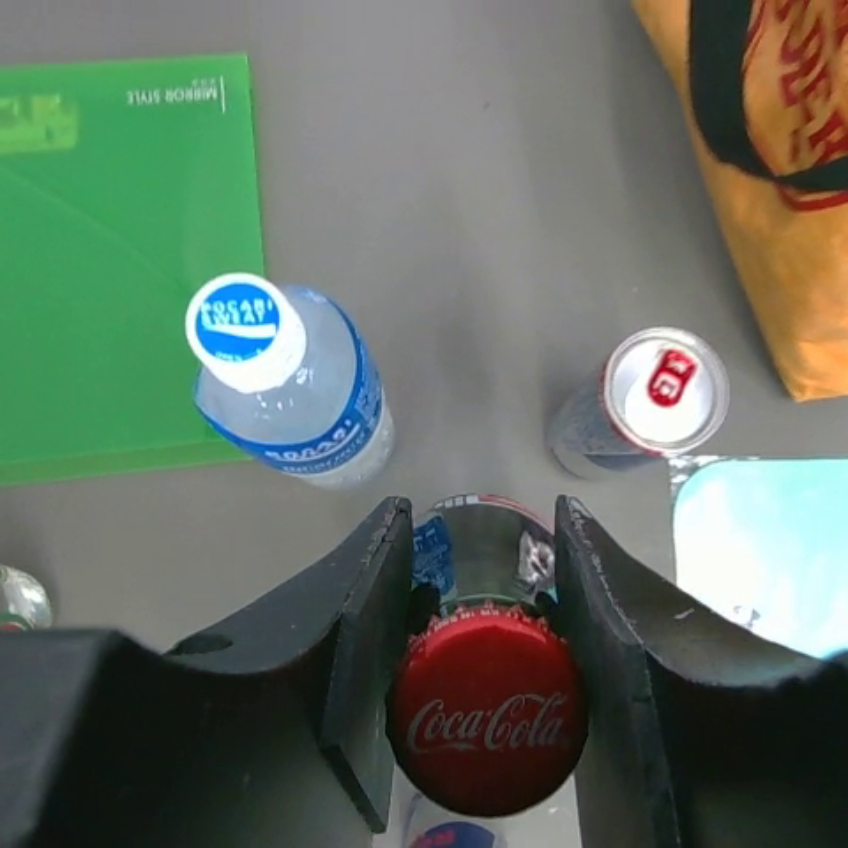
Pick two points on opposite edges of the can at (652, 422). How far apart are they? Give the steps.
Physical size ≈ 4.7 cm
Endpoints: (599, 369), (681, 452)
Size in pixels = √((681 − 599)² + (452 − 369)²) = 117 px
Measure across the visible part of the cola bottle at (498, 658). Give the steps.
Physical size ≈ 2.3 cm
Endpoints: (408, 649), (576, 666)
Size in pixels = √((576 − 408)² + (666 − 649)²) = 169 px
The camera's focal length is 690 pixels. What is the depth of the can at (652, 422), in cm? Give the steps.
Depth = focal length × physical size ÷ size in pixels = 690 × 4.7 ÷ 117 = 27.7 cm
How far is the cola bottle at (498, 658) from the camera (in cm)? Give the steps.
Depth = focal length × physical size ÷ size in pixels = 690 × 2.3 ÷ 169 = 9.4 cm
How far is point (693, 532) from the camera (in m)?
0.405
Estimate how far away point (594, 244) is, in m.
0.430
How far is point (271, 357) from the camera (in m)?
0.199
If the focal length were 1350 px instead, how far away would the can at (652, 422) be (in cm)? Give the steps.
Depth = focal length × physical size ÷ size in pixels = 1350 × 4.7 ÷ 117 = 54.2 cm
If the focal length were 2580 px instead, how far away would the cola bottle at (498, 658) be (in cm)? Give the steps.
Depth = focal length × physical size ÷ size in pixels = 2580 × 2.3 ÷ 169 = 35.1 cm
